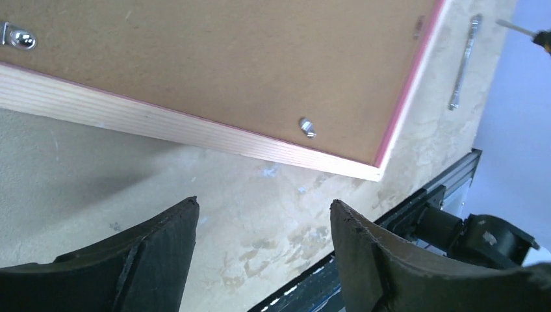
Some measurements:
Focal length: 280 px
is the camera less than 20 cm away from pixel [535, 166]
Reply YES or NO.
NO
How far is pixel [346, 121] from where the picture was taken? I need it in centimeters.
25.2 cm
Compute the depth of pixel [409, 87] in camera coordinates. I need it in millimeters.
298 mm
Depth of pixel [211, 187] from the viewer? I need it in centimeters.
19.2 cm
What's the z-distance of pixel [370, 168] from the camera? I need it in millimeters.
292 mm
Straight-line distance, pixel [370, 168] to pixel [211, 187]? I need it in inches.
6.9 in
